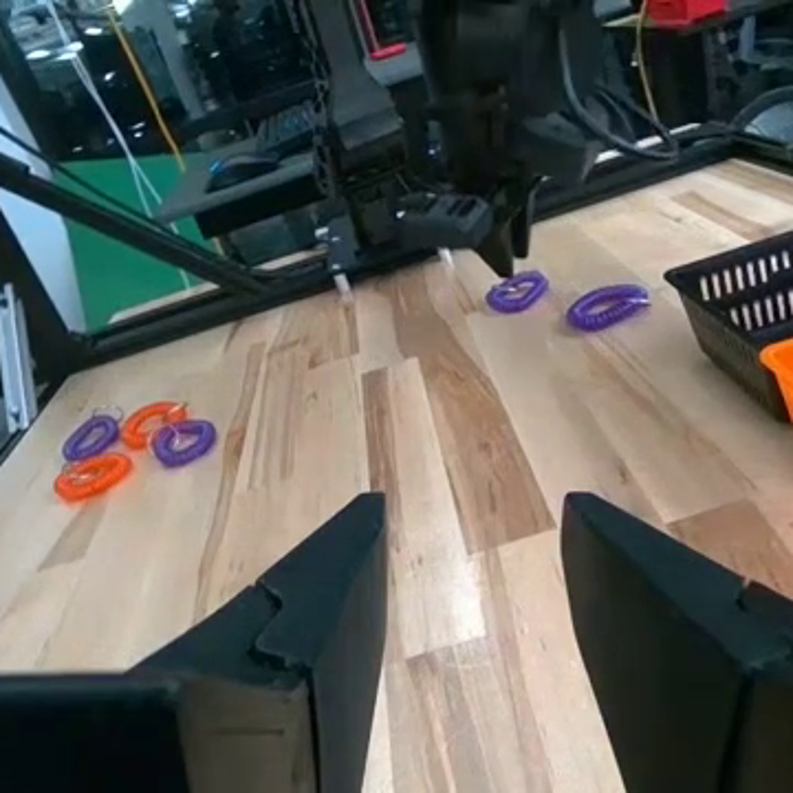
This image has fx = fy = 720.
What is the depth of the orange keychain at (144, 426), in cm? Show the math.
True size: about 4.8 cm
Endpoints: (125, 441), (176, 403)
Size in pixels = sqrt((176 - 125)^2 + (441 - 403)^2) = 64 px
Distance = focal length * true size / size in pixels = 720 * 4.8 / 64 = 54.0 cm
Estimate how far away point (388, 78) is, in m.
0.65
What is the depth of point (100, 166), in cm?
342.5
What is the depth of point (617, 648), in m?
0.08
